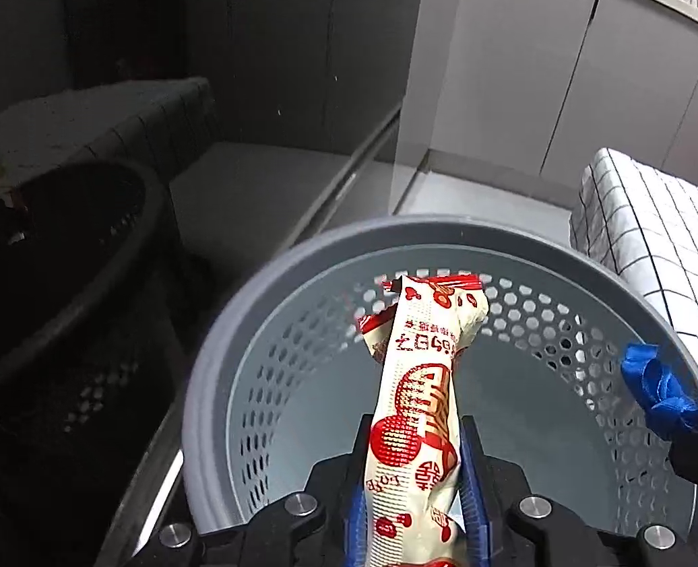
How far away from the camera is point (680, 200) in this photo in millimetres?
384

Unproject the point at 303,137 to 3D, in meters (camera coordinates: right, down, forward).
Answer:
(-0.042, -0.124, 0.337)

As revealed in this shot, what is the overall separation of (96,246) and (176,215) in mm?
58

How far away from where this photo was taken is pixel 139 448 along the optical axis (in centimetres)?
20.7

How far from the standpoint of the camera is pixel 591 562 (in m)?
0.050

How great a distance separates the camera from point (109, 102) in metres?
0.140

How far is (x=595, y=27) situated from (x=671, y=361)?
1043 millimetres

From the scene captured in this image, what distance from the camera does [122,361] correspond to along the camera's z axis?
0.199 meters

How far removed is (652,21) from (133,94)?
3.896ft

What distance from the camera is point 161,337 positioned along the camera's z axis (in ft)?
0.748

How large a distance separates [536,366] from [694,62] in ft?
3.636

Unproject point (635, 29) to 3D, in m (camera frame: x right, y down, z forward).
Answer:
(0.699, -0.703, 0.736)

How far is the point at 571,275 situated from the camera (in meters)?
0.235

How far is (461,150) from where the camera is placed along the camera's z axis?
1169 millimetres

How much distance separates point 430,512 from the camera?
3.03 inches

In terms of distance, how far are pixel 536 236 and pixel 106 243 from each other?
0.243m

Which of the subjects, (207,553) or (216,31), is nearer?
(207,553)

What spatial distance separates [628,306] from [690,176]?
1.137 metres

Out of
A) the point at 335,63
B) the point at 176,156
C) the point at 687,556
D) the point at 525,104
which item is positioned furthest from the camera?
the point at 525,104

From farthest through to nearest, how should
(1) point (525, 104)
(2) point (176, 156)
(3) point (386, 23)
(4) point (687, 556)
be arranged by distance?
(1) point (525, 104) → (3) point (386, 23) → (2) point (176, 156) → (4) point (687, 556)

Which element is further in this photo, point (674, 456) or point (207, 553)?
point (674, 456)

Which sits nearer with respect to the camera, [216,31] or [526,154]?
[216,31]

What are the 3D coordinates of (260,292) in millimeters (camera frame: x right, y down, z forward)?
(-43, 4, 195)
